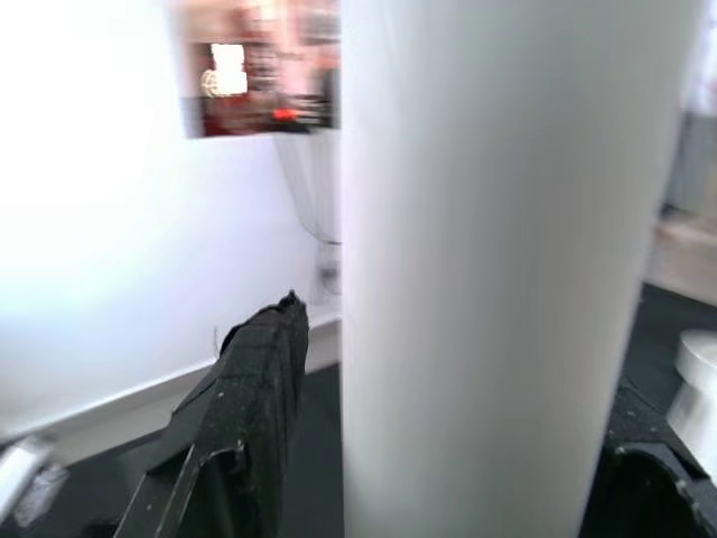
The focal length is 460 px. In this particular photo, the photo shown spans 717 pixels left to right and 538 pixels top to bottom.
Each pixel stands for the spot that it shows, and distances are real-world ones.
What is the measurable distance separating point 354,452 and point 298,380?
0.03m

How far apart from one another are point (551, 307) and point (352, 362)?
26 mm

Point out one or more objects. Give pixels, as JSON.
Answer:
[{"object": "leg", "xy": [492, 270]}]

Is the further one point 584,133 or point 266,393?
point 266,393

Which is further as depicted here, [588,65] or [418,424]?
[418,424]

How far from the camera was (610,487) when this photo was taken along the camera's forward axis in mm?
62

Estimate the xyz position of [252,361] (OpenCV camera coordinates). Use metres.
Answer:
(-0.017, 0.016, 0.073)

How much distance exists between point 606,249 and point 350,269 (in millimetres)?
29

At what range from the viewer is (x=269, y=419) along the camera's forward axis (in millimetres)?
69

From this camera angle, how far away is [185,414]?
0.07 metres

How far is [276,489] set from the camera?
2.86 inches

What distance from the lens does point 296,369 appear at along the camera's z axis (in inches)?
3.62

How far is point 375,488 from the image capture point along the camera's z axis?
6.2 cm

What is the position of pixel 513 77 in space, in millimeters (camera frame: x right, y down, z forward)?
(12, -15, 37)

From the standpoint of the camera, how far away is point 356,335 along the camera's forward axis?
58 mm

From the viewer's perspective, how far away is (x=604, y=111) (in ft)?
0.13

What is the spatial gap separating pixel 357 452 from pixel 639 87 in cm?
5.3
